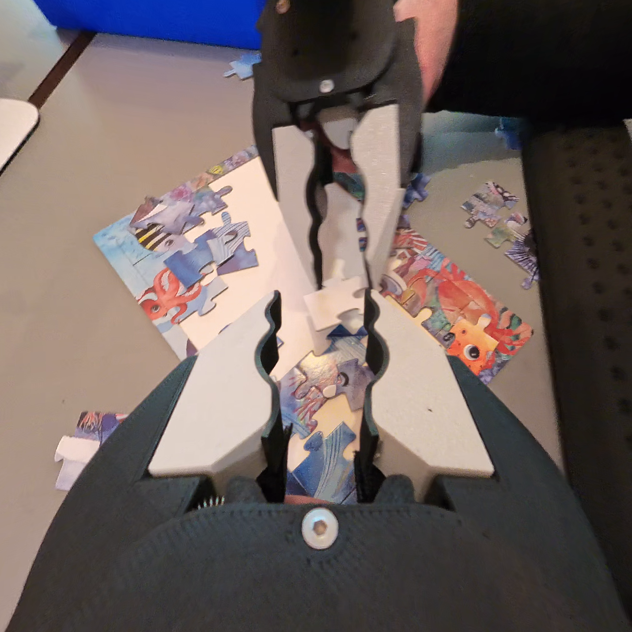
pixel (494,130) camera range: 308 mm
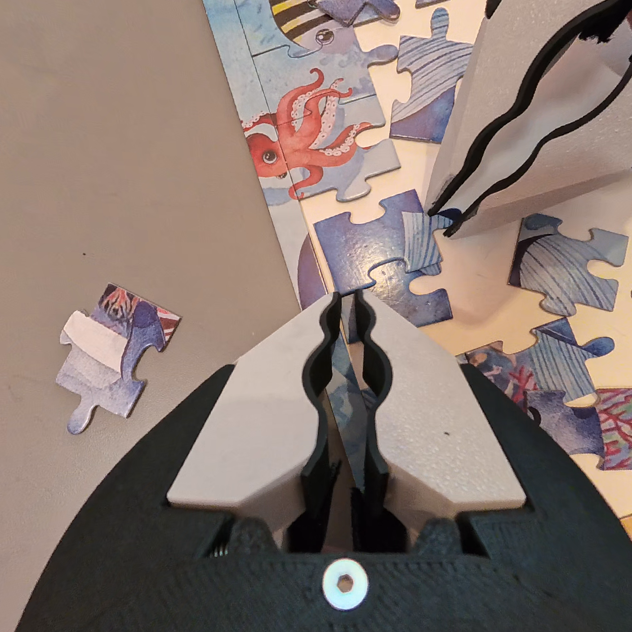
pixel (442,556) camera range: 52 mm
